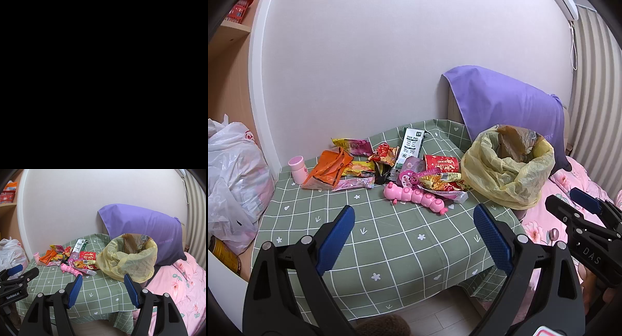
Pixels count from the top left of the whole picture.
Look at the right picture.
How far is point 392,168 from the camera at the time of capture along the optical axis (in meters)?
0.417

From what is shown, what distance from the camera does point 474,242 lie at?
0.263m

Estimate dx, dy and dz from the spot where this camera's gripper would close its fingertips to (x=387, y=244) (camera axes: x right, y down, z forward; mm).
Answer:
(-45, 106, 129)

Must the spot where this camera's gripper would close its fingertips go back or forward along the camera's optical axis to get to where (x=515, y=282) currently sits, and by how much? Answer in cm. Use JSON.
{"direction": "back", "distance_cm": 9.1}

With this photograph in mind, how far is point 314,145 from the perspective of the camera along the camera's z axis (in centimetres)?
43.9

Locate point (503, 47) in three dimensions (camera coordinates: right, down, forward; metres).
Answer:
(0.411, -0.539, 0.488)

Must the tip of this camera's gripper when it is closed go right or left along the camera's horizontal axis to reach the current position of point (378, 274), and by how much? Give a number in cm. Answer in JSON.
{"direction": "left", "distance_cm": 5.4}

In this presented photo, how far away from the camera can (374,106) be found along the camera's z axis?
45.8 centimetres

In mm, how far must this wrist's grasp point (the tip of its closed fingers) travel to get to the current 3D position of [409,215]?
200

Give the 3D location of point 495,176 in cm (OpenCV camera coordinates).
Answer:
(18.1, 2.4, 31.8)

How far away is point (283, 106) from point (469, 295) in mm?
933

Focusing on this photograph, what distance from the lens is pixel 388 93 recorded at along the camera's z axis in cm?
45.3

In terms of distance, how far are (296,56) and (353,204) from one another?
0.441m

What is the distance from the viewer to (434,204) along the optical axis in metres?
0.325

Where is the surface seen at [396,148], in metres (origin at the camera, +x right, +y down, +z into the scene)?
(-0.047, -0.049, 0.436)

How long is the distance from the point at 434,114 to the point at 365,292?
1.816 ft

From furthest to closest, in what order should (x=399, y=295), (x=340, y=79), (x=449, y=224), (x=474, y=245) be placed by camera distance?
1. (x=340, y=79)
2. (x=449, y=224)
3. (x=474, y=245)
4. (x=399, y=295)

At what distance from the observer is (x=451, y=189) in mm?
346

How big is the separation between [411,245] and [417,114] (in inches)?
16.34

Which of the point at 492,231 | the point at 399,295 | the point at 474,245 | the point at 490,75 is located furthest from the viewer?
the point at 490,75

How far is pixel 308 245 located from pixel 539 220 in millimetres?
685

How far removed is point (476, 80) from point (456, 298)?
868 mm

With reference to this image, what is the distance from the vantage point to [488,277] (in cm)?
37.5

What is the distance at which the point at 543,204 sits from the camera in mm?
516

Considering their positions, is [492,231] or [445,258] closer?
[492,231]

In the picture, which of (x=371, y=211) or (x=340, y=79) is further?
(x=340, y=79)

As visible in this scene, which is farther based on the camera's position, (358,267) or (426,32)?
(426,32)
